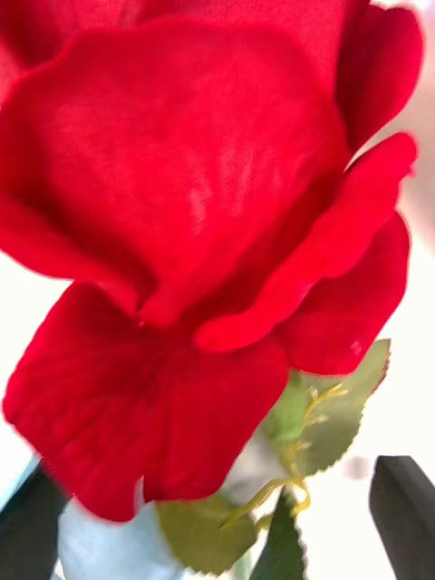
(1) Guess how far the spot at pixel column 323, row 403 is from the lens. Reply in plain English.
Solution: Around 10.4 centimeters.
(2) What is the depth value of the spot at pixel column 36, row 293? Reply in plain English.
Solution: About 11.3 centimeters from the camera.
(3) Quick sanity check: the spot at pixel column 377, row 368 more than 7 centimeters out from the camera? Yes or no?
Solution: yes
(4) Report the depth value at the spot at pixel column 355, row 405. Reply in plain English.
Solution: 10.2 centimeters, roughly.
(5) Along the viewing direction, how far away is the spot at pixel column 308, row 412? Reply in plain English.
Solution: Looks like 10.6 centimeters.
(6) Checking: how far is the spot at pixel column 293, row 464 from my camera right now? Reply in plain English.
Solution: Roughly 10.9 centimeters.
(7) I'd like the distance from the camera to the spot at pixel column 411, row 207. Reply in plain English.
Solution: Approximately 9.1 centimeters.
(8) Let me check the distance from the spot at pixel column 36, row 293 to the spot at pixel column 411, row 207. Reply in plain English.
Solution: approx 11.2 centimeters
